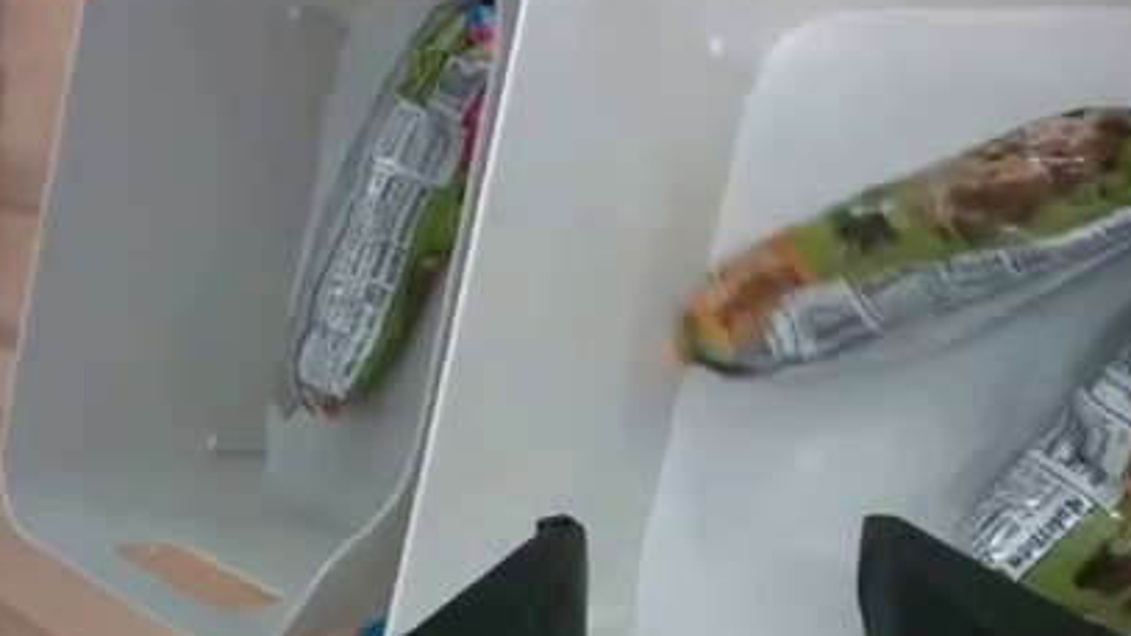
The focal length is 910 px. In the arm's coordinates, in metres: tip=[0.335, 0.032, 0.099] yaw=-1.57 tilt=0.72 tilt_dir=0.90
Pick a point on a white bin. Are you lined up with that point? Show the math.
White bin: at (604, 248)
Going straight down, the gripper lands at: (969, 523)
Error right in the image ~ -0.069 m
Error up in the image ~ 0.060 m
Image right, in the arm's axes = (cos(yaw), sin(yaw)) = (cos(-1.57), sin(-1.57)) = (0.001, -1.000)
Image up, in the arm's axes = (-sin(yaw), cos(yaw)) = (1.000, 0.001)
Move = error right * image right + error up * image up = -0.069 * (0.001, -1.000) + 0.060 * (1.000, 0.001) = (0.060, 0.069) m
New position = tip + move = (0.335, 0.032) + (0.060, 0.069) = (0.395, 0.101) m
Length of the move = sqrt(0.060**2 + 0.069**2) = 0.091 m
Lined up (within 0.02 m)? 0.091 >= 0.02, so no
